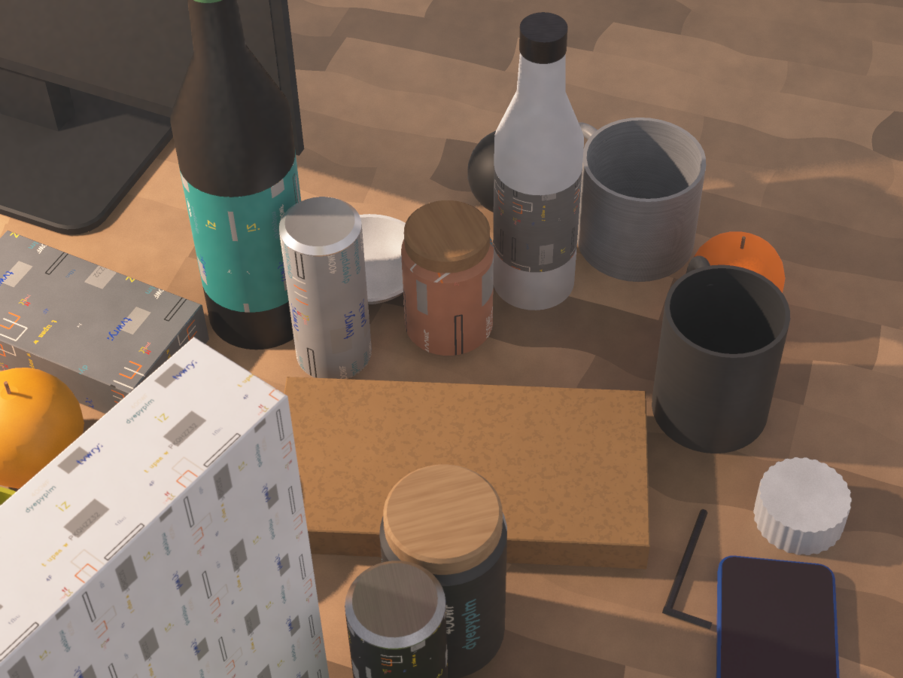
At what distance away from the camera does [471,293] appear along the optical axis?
104.8cm

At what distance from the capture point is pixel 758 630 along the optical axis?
94.3cm

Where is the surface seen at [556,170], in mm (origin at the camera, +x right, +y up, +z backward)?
(69, 111, -1023)

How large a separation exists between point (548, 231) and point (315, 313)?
0.560 feet

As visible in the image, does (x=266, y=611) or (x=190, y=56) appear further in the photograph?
(x=190, y=56)

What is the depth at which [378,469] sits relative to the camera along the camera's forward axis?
1001 millimetres

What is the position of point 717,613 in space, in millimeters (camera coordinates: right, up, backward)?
(163, -168, -955)

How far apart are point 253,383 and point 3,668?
16.3 cm

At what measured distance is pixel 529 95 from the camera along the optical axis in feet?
3.262

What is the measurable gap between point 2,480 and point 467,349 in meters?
0.324

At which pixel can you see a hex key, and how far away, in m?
(682, 574), 0.974 m

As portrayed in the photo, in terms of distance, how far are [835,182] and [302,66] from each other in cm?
44.7

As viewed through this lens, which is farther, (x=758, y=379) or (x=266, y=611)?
(x=758, y=379)

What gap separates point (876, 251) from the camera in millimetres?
1159

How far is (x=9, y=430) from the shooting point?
38.45 inches

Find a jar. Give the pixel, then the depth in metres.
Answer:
(457, 551), 0.838 metres

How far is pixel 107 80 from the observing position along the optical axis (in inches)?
45.48

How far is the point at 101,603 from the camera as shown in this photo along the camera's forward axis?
0.640 meters

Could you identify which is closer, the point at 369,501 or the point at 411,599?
the point at 411,599
